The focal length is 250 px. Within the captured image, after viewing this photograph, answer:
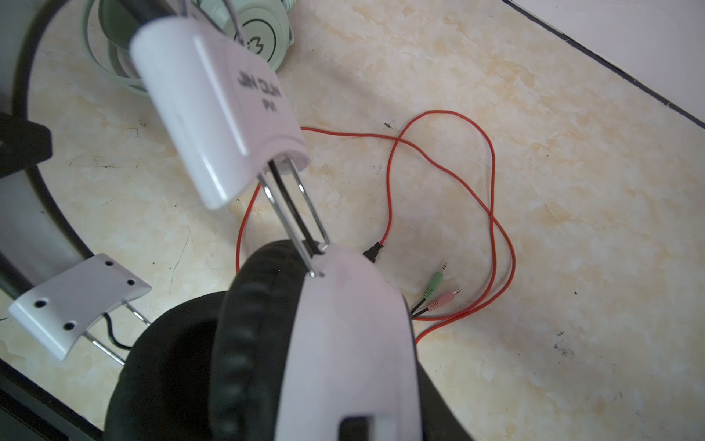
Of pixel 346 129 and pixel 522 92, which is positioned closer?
pixel 346 129

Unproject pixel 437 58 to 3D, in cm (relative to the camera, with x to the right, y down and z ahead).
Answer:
(13.8, -20.3, 35.8)

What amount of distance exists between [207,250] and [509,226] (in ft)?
1.190

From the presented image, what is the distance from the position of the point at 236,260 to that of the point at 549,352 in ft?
1.219

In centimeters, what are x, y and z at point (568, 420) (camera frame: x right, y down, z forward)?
(25.1, 22.0, 27.4)

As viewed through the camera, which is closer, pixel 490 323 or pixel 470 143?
pixel 490 323

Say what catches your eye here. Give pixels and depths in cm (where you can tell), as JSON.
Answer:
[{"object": "white slider", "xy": [217, 114], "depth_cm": 5.4}, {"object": "thin orange-red cable", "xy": [355, 135]}]

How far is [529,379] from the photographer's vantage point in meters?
0.279

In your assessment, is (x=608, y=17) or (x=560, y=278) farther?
(x=608, y=17)

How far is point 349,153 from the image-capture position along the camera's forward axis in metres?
0.311

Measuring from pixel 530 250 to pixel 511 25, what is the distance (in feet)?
1.084

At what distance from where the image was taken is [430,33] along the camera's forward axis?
1.201ft

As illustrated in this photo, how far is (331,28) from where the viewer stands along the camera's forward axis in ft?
1.142

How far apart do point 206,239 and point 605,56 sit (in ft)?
2.203

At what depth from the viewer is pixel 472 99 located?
1.149 feet

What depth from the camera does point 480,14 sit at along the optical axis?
15.17 inches

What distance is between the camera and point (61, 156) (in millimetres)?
272

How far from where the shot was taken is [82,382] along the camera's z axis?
0.233 metres
